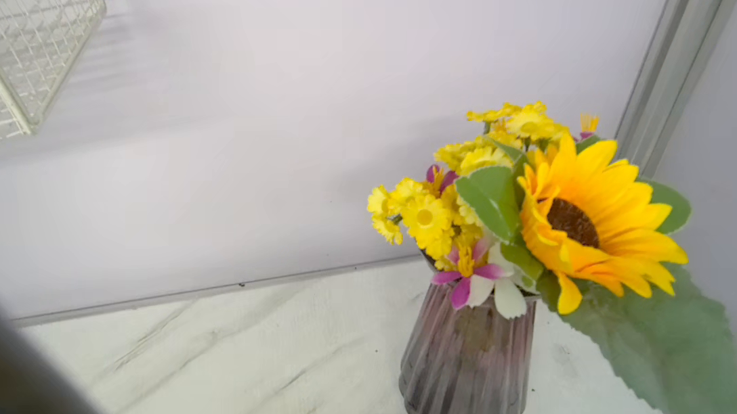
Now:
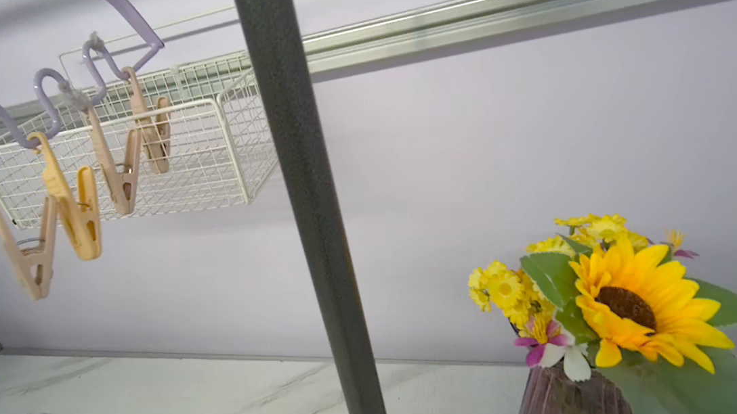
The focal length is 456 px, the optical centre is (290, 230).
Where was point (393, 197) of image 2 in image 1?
[248, 95]
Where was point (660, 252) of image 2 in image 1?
[606, 150]
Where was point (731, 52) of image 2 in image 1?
out of view
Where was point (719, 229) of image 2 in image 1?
[575, 102]
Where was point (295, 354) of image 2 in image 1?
[148, 296]
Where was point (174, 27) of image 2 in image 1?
out of view
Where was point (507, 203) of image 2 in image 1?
[380, 92]
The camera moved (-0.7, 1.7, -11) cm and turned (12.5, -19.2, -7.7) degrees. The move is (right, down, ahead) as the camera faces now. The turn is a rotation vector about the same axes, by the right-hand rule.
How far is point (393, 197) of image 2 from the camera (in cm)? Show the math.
Same point in image 1: (248, 95)
Lens distortion: small, but non-square pixels can throw off triangulation
Estimated depth ≈ 52.0 cm
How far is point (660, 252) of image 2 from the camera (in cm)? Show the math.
Same point in image 1: (606, 150)
Lens distortion: small
Corrected for the turn = (606, 150) rotated by (-12.5, 19.2, 7.7) degrees = (917, 312)
Parallax in x = 917 − 660 = 257 px
Pixels from centre = 917 − 290 = 627 px
Depth = (focal length × move right − pixels from centre × move ahead) / parallax = (456 × (-0.7) − 627 × (-11)) / 257 = (-319.2 − (-6897)) / 257 = 6577.8 / 257 = 25.6 cm
